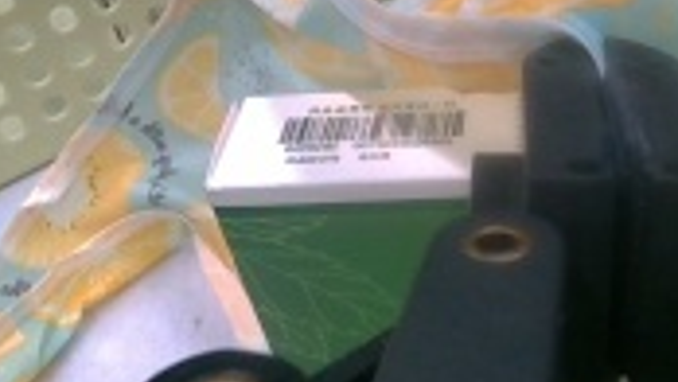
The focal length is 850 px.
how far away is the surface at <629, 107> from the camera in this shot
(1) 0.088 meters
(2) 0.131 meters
(1) 0.088 meters

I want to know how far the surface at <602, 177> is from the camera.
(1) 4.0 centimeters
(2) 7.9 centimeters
(2) 7.9 centimeters

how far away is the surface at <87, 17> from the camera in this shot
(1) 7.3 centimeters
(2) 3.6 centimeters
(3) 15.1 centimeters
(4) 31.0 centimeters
(4) 31.0 centimeters

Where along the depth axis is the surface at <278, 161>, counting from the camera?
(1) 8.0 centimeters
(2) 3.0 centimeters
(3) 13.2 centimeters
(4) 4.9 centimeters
(3) 13.2 centimeters

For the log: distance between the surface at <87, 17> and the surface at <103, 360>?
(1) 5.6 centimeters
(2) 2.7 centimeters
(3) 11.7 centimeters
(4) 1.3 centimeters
(3) 11.7 centimeters

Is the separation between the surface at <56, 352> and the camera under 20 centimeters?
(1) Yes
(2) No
(2) No

